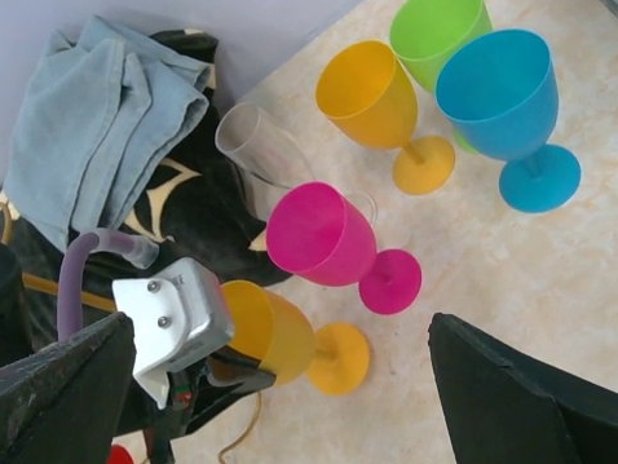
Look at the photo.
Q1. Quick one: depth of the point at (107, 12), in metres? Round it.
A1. Roughly 0.70 m.

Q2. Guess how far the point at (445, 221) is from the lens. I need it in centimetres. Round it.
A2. Roughly 55 cm.

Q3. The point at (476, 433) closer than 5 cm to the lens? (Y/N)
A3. N.

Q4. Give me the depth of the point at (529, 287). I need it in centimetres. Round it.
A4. Roughly 47 cm.

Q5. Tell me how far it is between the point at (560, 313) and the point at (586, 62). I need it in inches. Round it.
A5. Roughly 10 in.

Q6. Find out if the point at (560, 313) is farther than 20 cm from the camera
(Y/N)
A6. Y.

